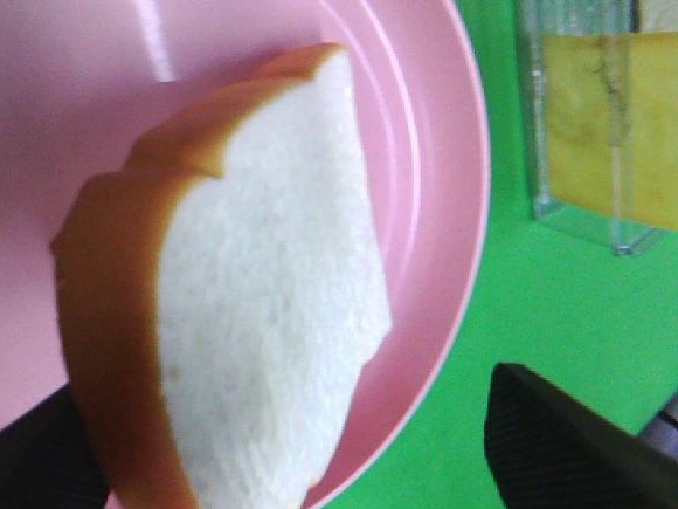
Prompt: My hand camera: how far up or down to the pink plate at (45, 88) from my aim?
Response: 60 mm up

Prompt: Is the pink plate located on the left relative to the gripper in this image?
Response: yes

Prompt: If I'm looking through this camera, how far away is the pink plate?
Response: 145 mm

